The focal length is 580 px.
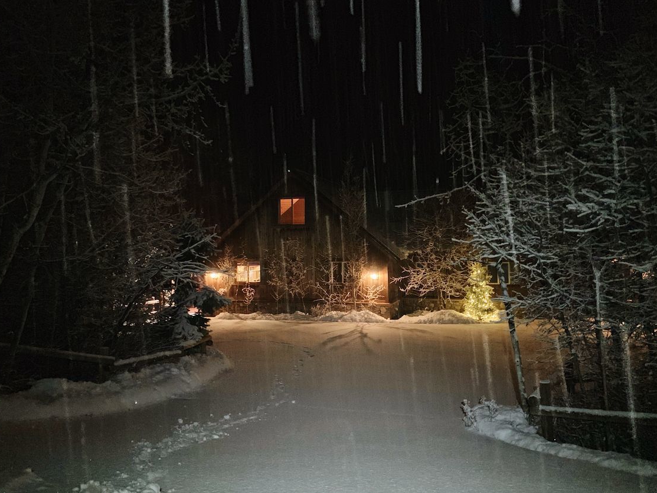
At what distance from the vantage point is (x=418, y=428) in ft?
31.8

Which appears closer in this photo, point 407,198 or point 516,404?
point 516,404

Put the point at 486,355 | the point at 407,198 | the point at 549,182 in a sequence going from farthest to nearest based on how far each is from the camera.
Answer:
the point at 407,198 → the point at 486,355 → the point at 549,182

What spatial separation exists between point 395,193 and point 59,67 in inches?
1237

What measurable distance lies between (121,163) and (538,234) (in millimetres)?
8819

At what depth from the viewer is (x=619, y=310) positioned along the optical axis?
9591mm

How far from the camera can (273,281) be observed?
1284 inches

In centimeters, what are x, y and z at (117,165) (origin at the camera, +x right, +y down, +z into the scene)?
(-467, -179, 1287)

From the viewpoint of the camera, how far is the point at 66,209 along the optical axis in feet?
44.5

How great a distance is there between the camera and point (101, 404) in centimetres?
1093

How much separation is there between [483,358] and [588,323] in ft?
24.4

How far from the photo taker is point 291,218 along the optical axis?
3314 centimetres

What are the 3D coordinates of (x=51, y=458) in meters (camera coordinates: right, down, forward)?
(-3.69, 2.82, 7.85)

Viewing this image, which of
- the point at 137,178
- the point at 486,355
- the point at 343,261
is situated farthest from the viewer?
the point at 343,261

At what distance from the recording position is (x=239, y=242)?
33821 millimetres

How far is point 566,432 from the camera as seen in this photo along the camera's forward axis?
35.4ft

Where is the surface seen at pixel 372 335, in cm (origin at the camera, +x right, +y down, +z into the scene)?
(173, 351, 2318)

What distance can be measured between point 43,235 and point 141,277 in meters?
2.70

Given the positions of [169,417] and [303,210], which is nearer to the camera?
[169,417]

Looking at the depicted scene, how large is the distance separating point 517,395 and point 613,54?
7218mm

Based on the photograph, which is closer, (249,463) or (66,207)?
(249,463)

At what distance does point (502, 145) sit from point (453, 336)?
40.7ft

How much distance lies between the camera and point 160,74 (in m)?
12.1
